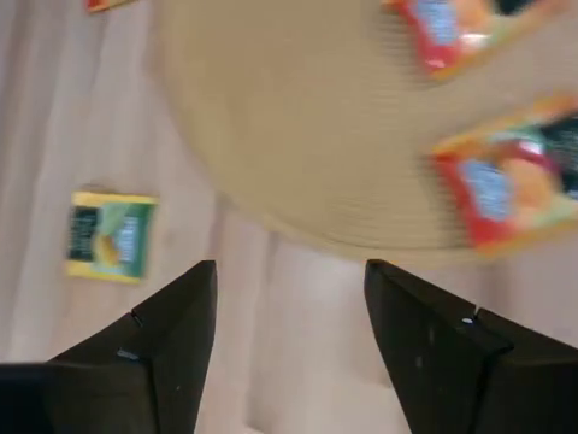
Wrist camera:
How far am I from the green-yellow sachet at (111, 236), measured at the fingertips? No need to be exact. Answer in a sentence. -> Distance from the claw tips to the green-yellow sachet at (111, 236) is estimated at 0.23 m.
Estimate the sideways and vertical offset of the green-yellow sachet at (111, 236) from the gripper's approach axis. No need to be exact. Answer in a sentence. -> In the end effector's frame, pointing the fingers straight at the green-yellow sachet at (111, 236) calls for a shift of 0.13 m left and 0.06 m down.
